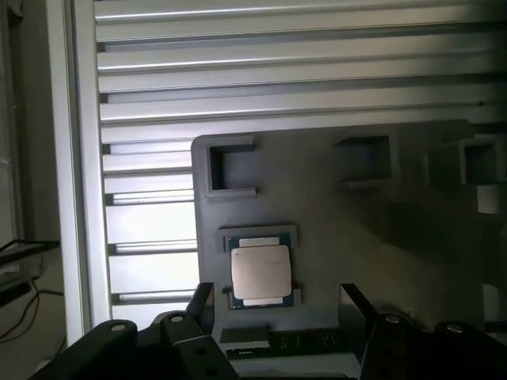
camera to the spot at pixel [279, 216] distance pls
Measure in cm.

23.5

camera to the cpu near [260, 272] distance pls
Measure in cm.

22.0

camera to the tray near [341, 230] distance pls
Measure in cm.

23.5

